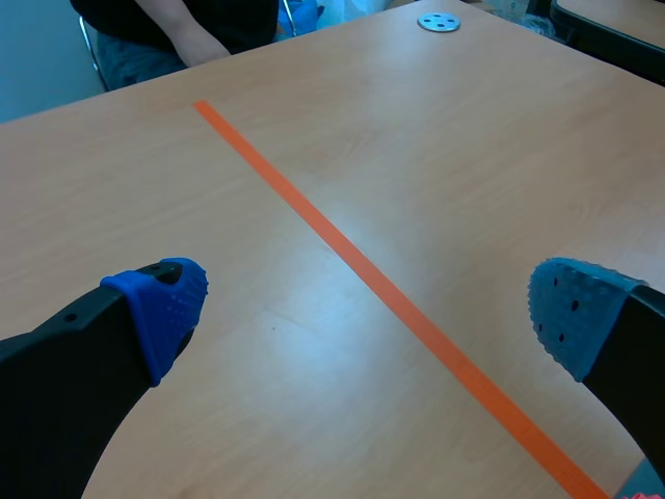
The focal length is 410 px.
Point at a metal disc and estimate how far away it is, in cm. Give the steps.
Location: (439, 21)
Edge pixels: (418, 22), (459, 22)
Size in pixels = 459 - 418 = 41 px
True size ≈ 7.2 cm
Distance = focal length · true size / size in pixels = 410 · 7.2 / 41 = 72.0 cm
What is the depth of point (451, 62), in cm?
60.5
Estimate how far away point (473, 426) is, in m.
0.289
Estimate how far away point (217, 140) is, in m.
0.477
